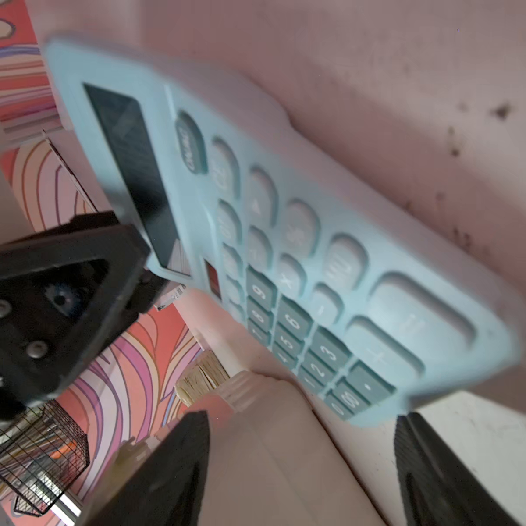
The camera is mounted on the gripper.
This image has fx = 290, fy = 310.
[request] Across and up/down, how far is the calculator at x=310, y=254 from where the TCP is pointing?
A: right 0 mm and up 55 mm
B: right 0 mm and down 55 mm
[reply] A: right 0 mm and up 55 mm
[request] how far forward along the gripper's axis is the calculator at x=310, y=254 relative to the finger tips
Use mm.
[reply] 8 mm.
